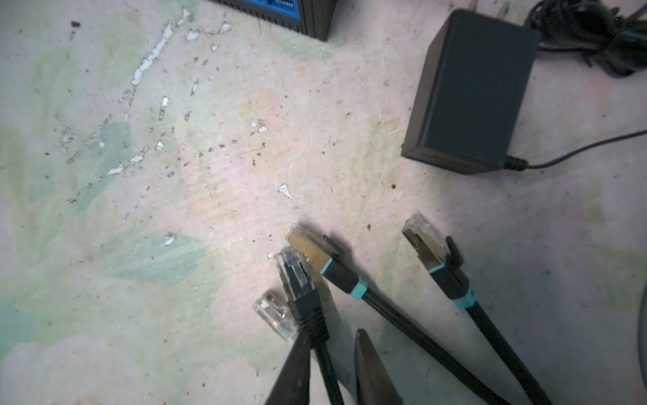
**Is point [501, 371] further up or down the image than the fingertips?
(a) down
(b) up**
a

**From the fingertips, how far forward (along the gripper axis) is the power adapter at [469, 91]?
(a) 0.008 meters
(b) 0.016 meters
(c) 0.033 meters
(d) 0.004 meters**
c

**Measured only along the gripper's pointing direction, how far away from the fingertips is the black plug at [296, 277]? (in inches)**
0.7 inches

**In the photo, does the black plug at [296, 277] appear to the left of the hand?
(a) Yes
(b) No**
a

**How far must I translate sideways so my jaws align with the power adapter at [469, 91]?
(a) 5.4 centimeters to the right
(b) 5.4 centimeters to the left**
a

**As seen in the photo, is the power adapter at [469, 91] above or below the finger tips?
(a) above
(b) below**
a

